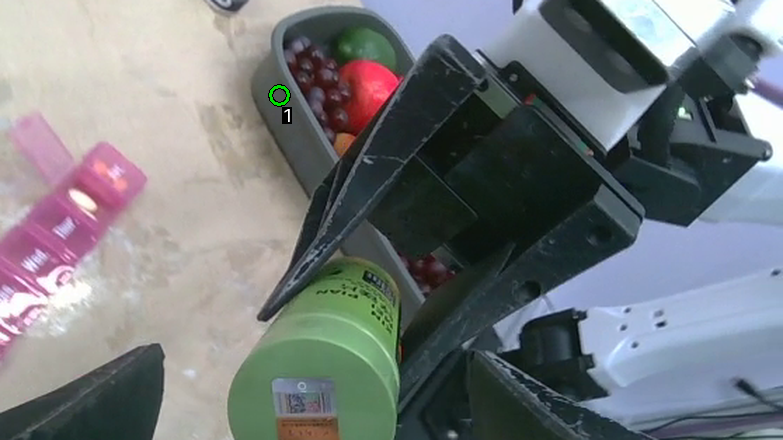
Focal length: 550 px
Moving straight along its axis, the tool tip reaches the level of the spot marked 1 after 0.359 metres.
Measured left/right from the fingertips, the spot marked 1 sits 0.046 metres to the left.
